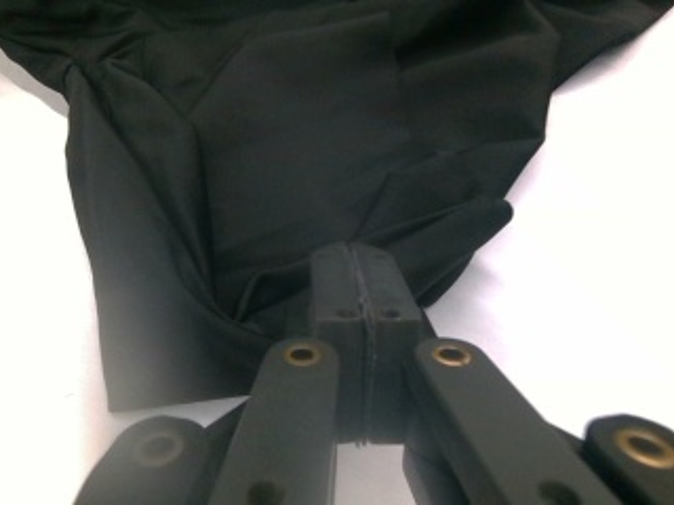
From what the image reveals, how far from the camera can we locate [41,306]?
0.14m

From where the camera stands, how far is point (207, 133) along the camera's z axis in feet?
0.53

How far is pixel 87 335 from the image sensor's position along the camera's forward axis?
13.4 cm

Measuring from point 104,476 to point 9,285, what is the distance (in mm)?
121

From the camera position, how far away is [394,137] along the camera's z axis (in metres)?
0.17

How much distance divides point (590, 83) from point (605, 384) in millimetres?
141

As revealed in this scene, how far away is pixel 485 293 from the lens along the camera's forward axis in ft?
0.50

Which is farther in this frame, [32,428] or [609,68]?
[609,68]

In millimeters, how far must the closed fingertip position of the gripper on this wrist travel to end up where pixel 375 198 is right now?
48

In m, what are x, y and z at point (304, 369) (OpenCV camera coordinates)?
(-0.005, 0.017, 0.068)

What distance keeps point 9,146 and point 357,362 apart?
0.17 m

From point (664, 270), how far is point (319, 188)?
0.398ft

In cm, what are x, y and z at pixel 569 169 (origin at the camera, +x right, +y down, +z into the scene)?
(9.1, -3.3, 18.4)

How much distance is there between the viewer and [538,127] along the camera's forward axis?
17.7cm

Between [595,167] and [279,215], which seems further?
[595,167]

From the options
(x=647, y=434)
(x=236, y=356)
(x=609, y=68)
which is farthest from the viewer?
(x=609, y=68)

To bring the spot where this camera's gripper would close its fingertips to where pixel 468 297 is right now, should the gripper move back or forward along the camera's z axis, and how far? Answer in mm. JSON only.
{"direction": "forward", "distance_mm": 38}

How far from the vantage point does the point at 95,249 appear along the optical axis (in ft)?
0.39

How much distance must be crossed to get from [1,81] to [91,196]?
111mm

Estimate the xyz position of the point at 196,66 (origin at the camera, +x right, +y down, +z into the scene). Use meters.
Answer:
(-0.056, -0.075, 0.179)

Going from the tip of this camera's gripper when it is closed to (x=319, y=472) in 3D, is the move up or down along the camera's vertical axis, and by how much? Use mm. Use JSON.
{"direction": "down", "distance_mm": 18}

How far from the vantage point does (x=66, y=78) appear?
6.90 inches

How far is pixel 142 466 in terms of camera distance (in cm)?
5.2

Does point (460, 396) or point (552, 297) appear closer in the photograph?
point (460, 396)

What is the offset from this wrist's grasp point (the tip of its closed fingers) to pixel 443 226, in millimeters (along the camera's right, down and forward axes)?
(31, -14, 28)

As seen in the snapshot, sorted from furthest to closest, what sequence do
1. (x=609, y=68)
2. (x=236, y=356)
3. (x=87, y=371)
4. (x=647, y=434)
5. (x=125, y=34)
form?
1. (x=609, y=68)
2. (x=125, y=34)
3. (x=87, y=371)
4. (x=236, y=356)
5. (x=647, y=434)

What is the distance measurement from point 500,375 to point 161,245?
0.09 meters
